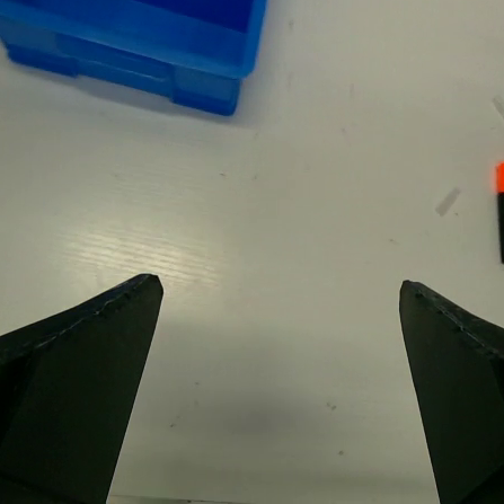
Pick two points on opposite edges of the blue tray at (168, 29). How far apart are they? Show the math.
Real size ≈ 19.4 cm
Edge pixels: (0, 38), (258, 38)
Size in pixels = 258 - 0 = 258 px
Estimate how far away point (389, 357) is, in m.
0.404
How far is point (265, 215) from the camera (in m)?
0.395
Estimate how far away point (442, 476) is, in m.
0.105
